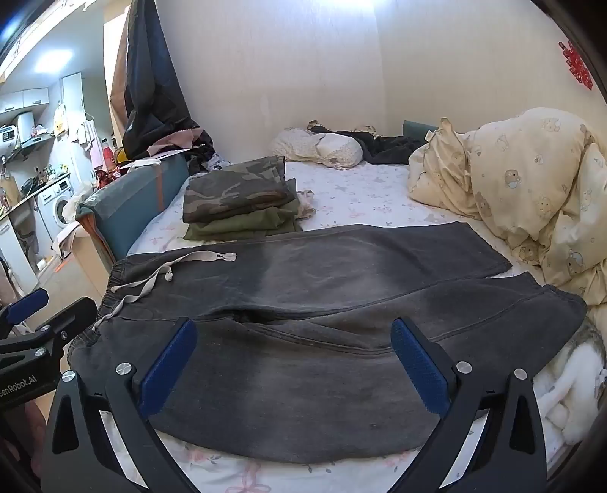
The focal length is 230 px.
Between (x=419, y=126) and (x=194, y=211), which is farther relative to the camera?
(x=419, y=126)

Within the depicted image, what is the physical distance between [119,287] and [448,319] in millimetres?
649

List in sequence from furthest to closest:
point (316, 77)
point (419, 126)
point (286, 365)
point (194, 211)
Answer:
point (316, 77), point (419, 126), point (194, 211), point (286, 365)

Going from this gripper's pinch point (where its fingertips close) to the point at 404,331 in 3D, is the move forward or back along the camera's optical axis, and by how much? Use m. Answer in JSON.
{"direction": "back", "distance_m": 0.038}

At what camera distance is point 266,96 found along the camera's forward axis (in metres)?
1.35

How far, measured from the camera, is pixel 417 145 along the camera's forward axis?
1.06 meters

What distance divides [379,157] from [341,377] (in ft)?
3.75

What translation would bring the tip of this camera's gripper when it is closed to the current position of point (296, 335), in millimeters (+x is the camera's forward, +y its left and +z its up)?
(188, -2, -80)

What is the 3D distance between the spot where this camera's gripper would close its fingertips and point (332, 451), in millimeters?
199

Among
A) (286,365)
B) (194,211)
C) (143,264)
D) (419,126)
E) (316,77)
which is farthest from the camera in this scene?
(316,77)

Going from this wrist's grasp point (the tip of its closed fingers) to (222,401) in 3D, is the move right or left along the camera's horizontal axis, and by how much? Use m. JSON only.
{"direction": "left", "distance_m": 0.095}

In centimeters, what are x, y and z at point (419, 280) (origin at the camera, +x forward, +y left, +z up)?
(39.8, -23.7, -5.1)

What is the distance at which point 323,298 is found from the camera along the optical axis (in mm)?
402

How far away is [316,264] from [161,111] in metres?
1.28

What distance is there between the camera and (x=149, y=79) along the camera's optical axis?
2.560 feet

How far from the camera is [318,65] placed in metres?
1.27

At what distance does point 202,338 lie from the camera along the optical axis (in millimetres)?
330

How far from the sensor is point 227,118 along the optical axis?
1377 millimetres

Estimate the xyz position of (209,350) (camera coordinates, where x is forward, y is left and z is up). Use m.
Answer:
(0.315, 0.126, -0.146)

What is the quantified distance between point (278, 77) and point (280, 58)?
161 millimetres

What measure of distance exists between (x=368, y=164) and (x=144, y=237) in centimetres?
108.2

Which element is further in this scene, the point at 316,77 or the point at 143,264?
the point at 316,77

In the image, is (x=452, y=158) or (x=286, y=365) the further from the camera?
(x=452, y=158)

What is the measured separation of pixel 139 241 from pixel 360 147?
1.15m

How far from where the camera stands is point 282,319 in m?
0.35

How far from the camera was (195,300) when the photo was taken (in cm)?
41.0

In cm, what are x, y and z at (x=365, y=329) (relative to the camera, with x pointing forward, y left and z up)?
(32.6, -10.6, -11.5)
